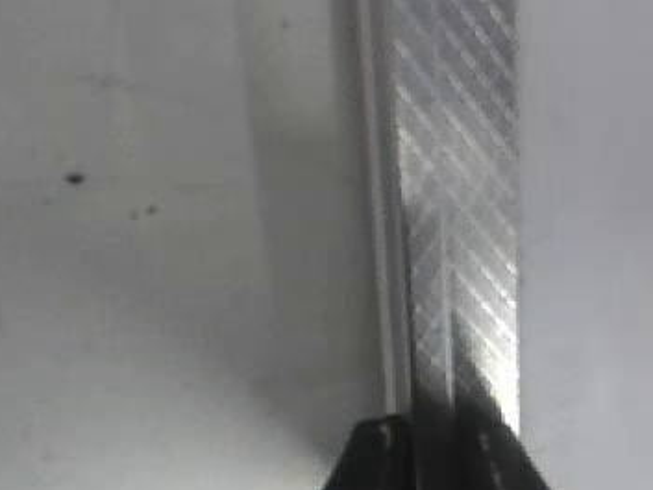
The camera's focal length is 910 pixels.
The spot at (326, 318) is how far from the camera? roughly 12.8 cm
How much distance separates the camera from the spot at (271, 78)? roughly 11.3 cm
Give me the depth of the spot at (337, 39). roughly 11.1 cm
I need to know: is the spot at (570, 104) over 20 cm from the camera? nope
